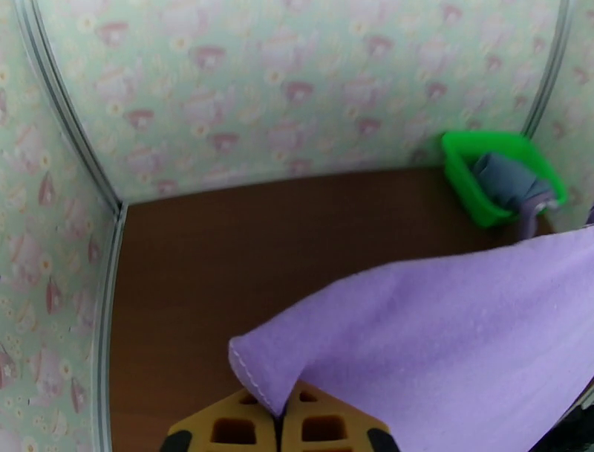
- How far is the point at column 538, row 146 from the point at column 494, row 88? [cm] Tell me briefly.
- 28.4 centimetres or so.
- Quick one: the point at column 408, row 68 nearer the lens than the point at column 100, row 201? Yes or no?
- Yes.
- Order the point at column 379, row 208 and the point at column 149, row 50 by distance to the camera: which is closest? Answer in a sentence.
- The point at column 149, row 50 is closer to the camera.
